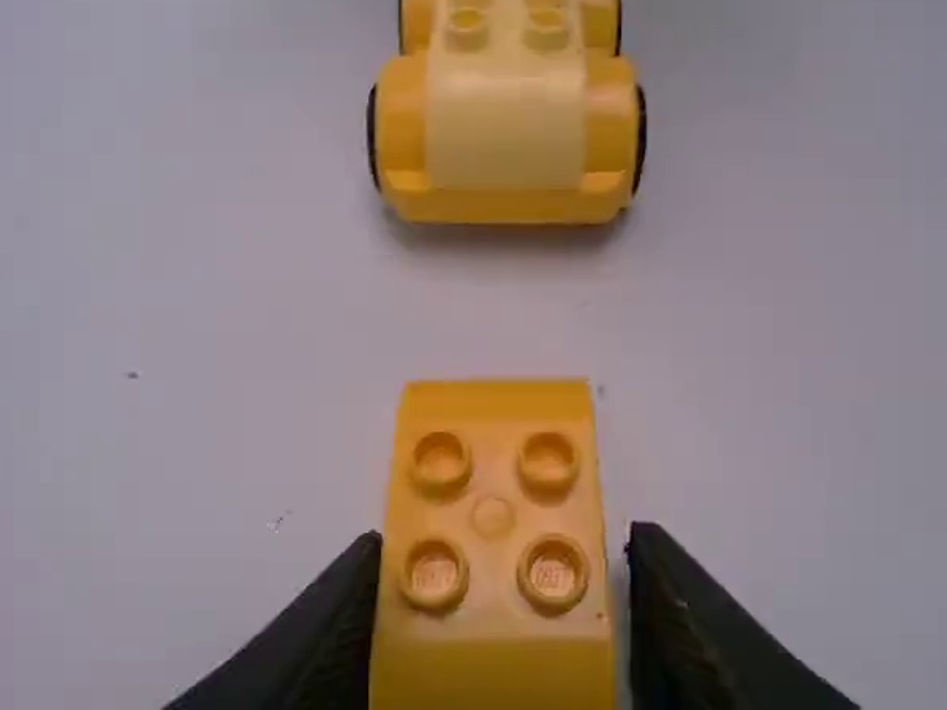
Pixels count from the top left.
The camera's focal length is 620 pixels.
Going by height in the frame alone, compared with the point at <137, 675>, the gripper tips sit higher.
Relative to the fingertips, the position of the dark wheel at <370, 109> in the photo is higher.
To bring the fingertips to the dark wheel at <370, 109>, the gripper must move 1.2 inches to the left, 2.3 inches up and 2.9 inches forward.
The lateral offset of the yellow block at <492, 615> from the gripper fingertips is 0.1 inches to the left.
